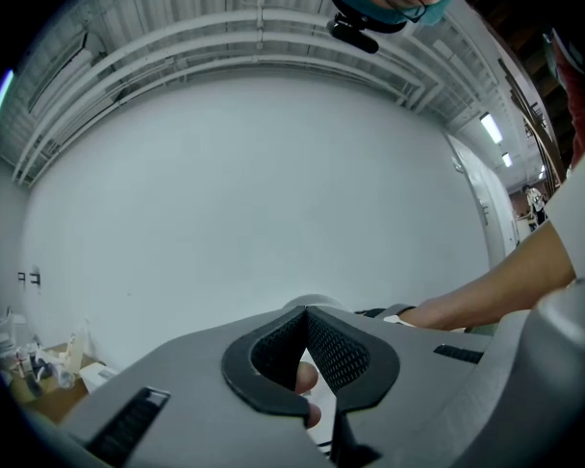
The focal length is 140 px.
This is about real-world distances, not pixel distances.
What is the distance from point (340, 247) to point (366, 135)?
720mm

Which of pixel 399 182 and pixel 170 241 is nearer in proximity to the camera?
pixel 170 241

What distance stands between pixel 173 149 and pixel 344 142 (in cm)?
87.4

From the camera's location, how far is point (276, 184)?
562 mm

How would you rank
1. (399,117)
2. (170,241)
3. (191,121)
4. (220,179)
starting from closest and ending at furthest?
1. (170,241)
2. (220,179)
3. (191,121)
4. (399,117)

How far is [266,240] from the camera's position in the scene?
1.653 ft

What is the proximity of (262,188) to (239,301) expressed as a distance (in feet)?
1.368

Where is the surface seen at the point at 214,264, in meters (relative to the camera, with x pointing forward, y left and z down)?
(0.463, 0.269, 0.105)

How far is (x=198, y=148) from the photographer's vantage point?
1.852 ft

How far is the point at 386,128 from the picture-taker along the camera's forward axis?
0.786 metres

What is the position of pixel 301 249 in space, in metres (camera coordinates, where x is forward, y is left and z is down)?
(0.512, -0.032, 0.055)

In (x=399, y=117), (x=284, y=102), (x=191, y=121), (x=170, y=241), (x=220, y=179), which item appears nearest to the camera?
(x=170, y=241)

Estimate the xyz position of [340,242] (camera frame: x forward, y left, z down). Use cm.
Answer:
(53.5, -18.1, 3.3)

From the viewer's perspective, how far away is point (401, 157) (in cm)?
72.8

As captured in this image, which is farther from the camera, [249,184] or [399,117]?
[399,117]

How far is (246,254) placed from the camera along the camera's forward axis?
1.592 feet

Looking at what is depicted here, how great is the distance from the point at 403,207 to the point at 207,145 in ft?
3.307

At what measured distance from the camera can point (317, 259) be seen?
510mm

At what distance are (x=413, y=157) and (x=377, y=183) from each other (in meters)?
0.510

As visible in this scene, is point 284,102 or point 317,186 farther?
point 284,102

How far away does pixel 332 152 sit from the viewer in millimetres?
643

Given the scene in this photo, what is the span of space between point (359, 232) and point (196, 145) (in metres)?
0.839

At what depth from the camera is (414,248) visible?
22.76 inches
